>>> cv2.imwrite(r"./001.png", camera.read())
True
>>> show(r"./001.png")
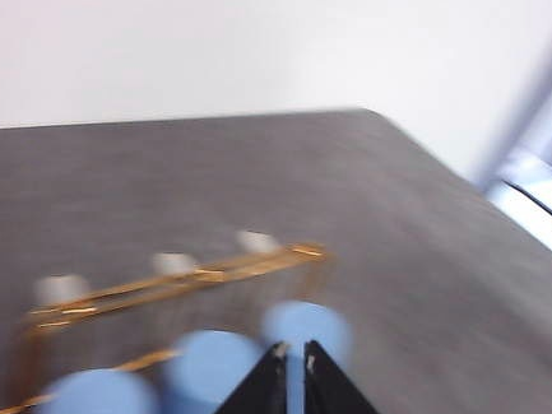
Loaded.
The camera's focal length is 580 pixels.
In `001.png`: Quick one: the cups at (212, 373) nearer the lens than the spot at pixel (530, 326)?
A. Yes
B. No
A
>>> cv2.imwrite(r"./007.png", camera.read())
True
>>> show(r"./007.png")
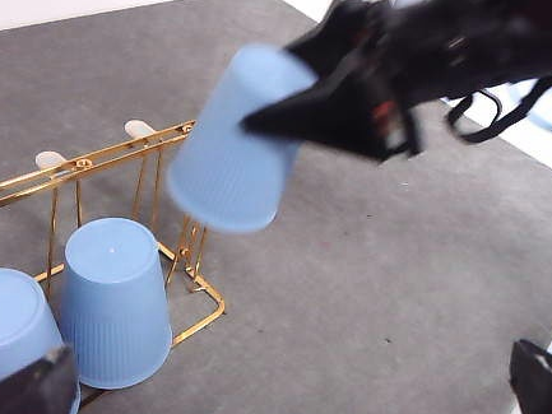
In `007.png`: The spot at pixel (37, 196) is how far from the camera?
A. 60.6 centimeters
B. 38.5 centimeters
A
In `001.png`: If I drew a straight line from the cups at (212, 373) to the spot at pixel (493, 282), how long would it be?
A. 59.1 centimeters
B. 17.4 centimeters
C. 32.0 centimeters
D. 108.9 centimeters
A
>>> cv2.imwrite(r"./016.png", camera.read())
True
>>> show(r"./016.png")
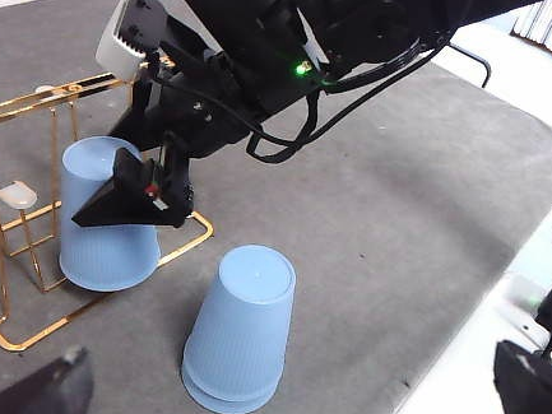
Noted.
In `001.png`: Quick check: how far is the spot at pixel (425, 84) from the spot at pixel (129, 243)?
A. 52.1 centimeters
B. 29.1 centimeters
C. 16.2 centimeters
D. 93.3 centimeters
D
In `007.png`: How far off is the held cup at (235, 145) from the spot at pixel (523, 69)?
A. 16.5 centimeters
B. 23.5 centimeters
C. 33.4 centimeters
A
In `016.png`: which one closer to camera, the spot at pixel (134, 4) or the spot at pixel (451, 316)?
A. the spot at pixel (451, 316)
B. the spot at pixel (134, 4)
B
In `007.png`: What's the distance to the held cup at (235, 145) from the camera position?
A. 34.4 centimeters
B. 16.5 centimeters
A
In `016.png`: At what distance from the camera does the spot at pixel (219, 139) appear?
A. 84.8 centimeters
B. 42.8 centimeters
B
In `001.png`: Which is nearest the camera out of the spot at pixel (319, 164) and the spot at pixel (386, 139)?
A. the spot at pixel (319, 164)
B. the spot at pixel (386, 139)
A
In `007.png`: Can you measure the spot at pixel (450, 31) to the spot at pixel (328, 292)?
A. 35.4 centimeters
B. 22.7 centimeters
A
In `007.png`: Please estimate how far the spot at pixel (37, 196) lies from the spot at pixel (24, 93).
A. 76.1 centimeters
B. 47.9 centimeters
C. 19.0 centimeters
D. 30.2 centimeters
C
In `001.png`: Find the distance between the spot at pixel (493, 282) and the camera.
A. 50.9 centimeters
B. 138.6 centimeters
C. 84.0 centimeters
C
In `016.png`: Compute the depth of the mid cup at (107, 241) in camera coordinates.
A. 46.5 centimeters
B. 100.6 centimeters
A
